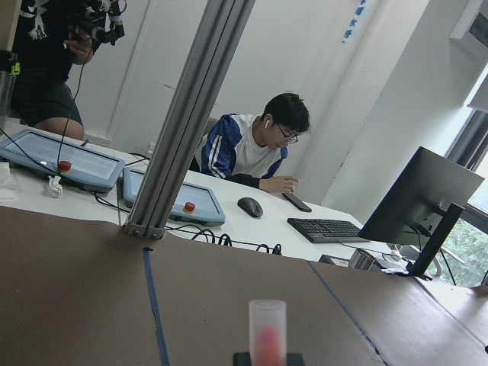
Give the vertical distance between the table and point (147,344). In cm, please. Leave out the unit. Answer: 0.0
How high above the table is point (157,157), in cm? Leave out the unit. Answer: 16.0
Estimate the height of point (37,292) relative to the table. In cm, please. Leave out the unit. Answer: 0.0
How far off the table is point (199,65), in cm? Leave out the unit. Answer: 32.0
